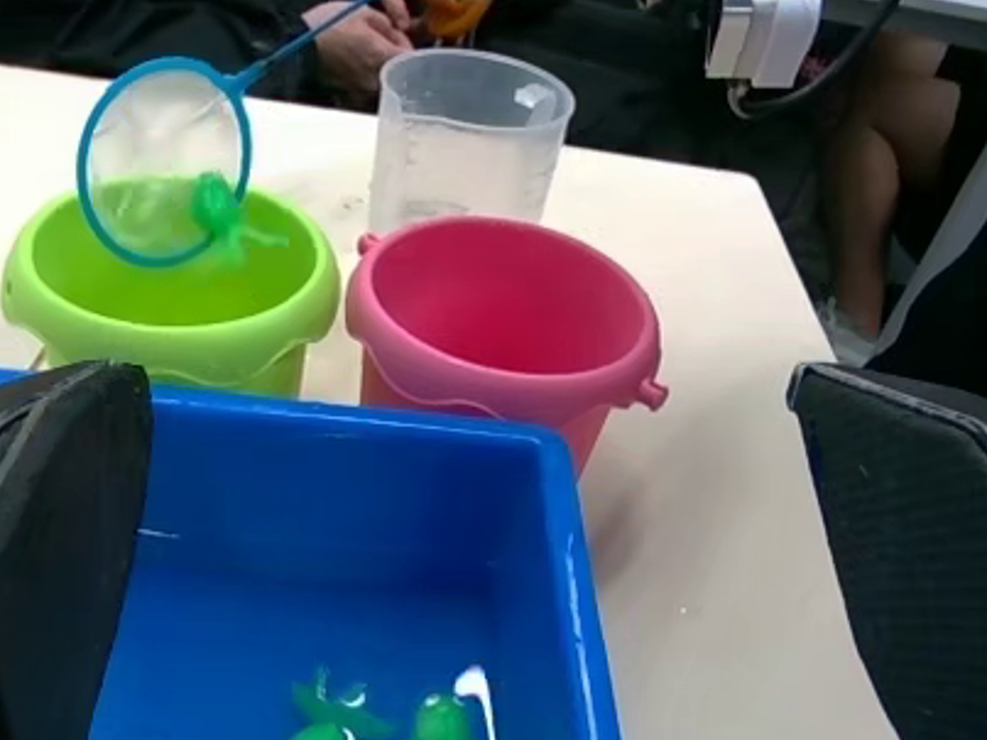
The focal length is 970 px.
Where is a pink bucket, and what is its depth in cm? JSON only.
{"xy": [495, 319], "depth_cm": 40.6}
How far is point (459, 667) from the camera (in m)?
0.309
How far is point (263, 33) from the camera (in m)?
0.920
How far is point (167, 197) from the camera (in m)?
0.352
